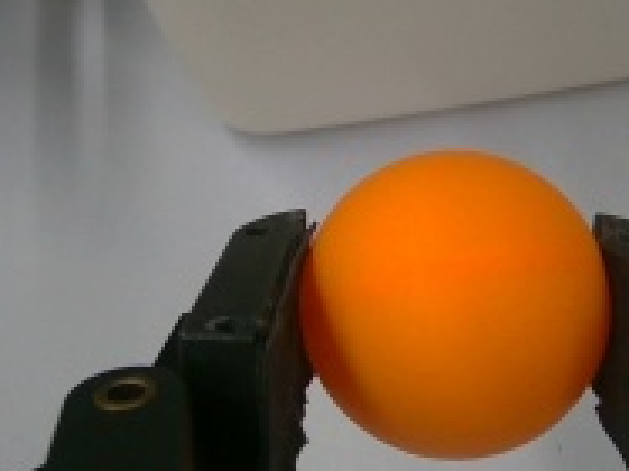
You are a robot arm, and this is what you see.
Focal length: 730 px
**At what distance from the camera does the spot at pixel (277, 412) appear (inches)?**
3.0 inches.

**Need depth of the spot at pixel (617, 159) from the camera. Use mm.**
302 millimetres.

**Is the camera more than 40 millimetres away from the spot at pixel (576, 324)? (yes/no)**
Yes.

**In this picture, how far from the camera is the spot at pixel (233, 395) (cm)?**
7.1 centimetres.

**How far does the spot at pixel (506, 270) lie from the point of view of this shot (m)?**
0.077 metres.

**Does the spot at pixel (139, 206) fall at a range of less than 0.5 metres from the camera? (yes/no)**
Yes.

